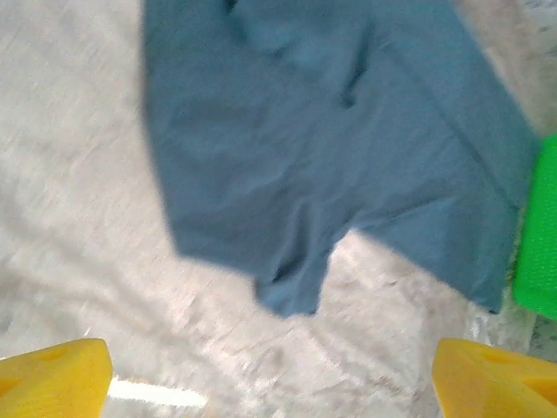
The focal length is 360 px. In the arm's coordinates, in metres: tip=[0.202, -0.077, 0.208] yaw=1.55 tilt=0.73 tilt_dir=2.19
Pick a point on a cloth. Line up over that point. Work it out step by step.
Cloth: at (308, 120)
Where the gripper would land: (109, 264)
Offset right in the picture ≈ 0.176 m
Offset up in the picture ≈ 0.123 m
Picture right, in the arm's axes = (cos(yaw), sin(yaw)) = (cos(1.55), sin(1.55)) = (0.021, 1.000)
Picture up, in the arm's axes = (-sin(yaw), cos(yaw)) = (-1.000, 0.021)
Move = offset right × picture right + offset up × picture up = 0.176 × (0.021, 1.000) + 0.123 × (-1.000, 0.021) = (-0.119, 0.179) m
New position = tip + move = (0.202, -0.077) + (-0.119, 0.179) = (0.083, 0.102) m
Distance to move = √((-0.119)² + 0.179²) = 0.215 m
Lined up to begin with (within 0.02 m)? 0.215 ≥ 0.02, so no
